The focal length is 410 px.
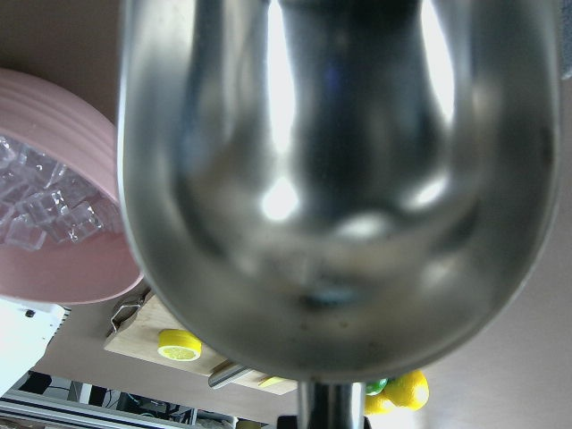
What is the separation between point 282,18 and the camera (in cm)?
14.4

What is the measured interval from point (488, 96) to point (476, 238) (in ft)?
0.176

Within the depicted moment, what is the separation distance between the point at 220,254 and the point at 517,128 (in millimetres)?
95

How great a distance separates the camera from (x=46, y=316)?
1.884ft

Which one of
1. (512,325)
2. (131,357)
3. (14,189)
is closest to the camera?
(14,189)

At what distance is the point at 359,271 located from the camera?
0.411ft

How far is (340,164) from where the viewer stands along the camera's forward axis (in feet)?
0.458

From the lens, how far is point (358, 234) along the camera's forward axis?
13.8cm

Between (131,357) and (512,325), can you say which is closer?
(512,325)

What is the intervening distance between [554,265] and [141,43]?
0.463 meters

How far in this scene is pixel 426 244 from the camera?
0.124m

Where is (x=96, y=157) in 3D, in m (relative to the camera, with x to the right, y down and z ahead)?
(-0.116, -0.034, 0.253)

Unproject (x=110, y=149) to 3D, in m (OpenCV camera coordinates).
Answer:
(-0.117, -0.042, 0.274)

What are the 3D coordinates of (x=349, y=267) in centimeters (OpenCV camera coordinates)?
(1.9, 1.7, 12.5)

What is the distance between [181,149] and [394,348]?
97 mm

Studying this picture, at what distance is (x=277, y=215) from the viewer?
125 mm

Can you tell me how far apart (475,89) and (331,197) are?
0.062 metres

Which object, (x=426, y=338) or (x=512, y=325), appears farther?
(x=512, y=325)

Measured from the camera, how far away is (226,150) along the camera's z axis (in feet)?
0.486

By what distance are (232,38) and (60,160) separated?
13.1cm

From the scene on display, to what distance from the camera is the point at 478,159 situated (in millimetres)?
129

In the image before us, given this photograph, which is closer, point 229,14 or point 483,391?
point 229,14

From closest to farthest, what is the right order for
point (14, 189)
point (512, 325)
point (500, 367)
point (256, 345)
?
point (256, 345) → point (14, 189) → point (512, 325) → point (500, 367)
